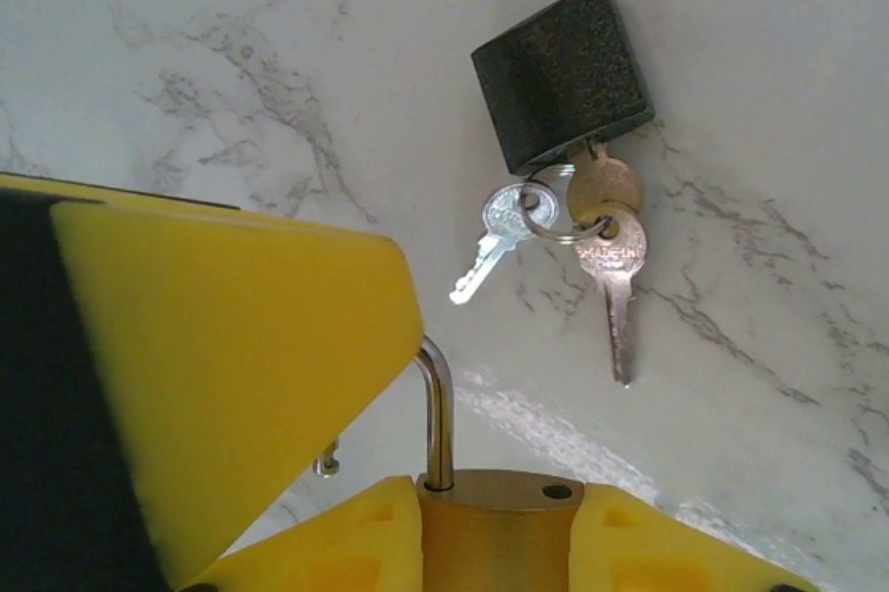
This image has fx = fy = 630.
**Question:** Pulled directly away from the camera, would the unlocked black padlock at (561, 80) lead the way ahead of the brass padlock at (497, 527)?
(1) yes
(2) no
**Answer:** 1

**Question:** In the OpenGL convention, where the camera looks down the negative z axis, which object has the more negative z value, the unlocked black padlock at (561, 80) or the brass padlock at (497, 527)?
(1) the brass padlock
(2) the unlocked black padlock
**Answer:** 2

